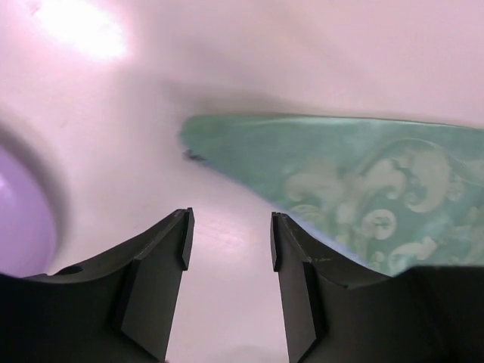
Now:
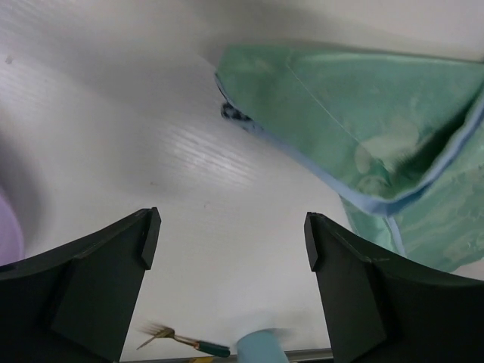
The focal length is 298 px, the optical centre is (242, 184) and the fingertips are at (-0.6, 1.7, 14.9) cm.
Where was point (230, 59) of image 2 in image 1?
[188, 126]
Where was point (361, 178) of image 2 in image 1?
[295, 205]
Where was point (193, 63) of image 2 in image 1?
[165, 130]
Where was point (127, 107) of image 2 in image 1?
[122, 155]
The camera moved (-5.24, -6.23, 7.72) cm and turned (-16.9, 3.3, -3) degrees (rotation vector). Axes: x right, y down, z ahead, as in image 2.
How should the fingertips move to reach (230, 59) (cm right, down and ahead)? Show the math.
Match in image 1: (188, 126)
Lens distortion: small
Without the rotation = (188, 126) rotated by (16.9, -3.3, 3) degrees = (169, 21)
Parallax in x = 169 - 230 = -61 px
Pixels from centre = 169 - 242 = -73 px
Depth = (focal length * move right - pixels from centre * move ahead) / parallax = (298 * (-5.24) - (-73) * 7.72) / (-61) = (-1561.52 - (-563.56)) / (-61) = -997.96 / (-61) = 16.4 cm
Right of the camera = (x - centre x) * depth / focal length = (230 - 242) * 16.4 / 298 = -0.7 cm
Down from the camera = (y - centre y) * depth / focal length = (59 - 184) * 16.4 / 298 = -6.9 cm
From the fingertips = (right, down, depth) - fingertips = (-0.7, -6.9, 16.4) - (-0.6, 1.7, 14.9) = (-0.1, -8.6, 1.5) cm
Would closing now pinch that exact spot? no
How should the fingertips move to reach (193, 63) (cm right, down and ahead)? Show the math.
Match in image 1: (165, 130)
Lens distortion: small
Without the rotation = (165, 130) rotated by (16.9, -3.3, 3) degrees = (143, 24)
Parallax in x = 143 - 193 = -50 px
Pixels from centre = 143 - 242 = -99 px
Depth = (focal length * move right - pixels from centre * move ahead) / parallax = (298 * (-5.24) - (-99) * 7.72) / (-50) = (-1561.52 - (-764.28)) / (-50) = -797.24 / (-50) = 15.9 cm
Right of the camera = (x - centre x) * depth / focal length = (193 - 242) * 15.9 / 298 = -2.6 cm
Down from the camera = (y - centre y) * depth / focal length = (63 - 184) * 15.9 / 298 = -6.5 cm
From the fingertips = (right, down, depth) - fingertips = (-2.6, -6.5, 15.9) - (-0.6, 1.7, 14.9) = (-2.0, -8.2, 1.0) cm
Would closing now pinch that exact spot? no
